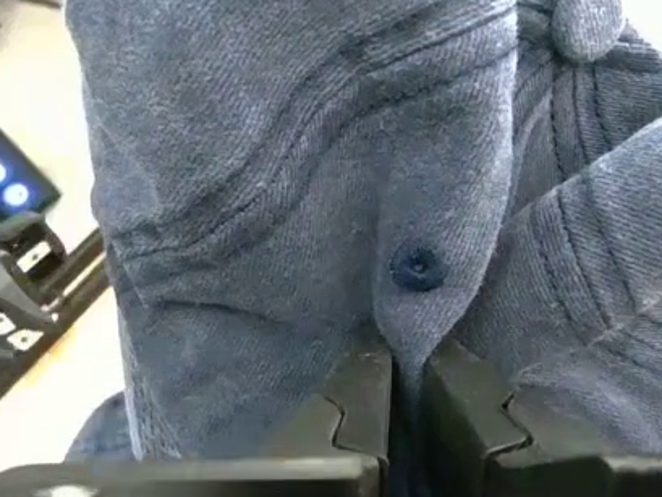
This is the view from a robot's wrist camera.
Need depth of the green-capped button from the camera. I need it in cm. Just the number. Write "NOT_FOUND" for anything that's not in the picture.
NOT_FOUND
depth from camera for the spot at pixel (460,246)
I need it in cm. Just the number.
10
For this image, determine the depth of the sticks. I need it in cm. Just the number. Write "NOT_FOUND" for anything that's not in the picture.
NOT_FOUND
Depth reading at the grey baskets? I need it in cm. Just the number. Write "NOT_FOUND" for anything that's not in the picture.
NOT_FOUND
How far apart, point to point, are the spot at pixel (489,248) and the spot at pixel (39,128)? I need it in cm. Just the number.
289
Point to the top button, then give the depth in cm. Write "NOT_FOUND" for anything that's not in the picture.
(585,13), 11 cm
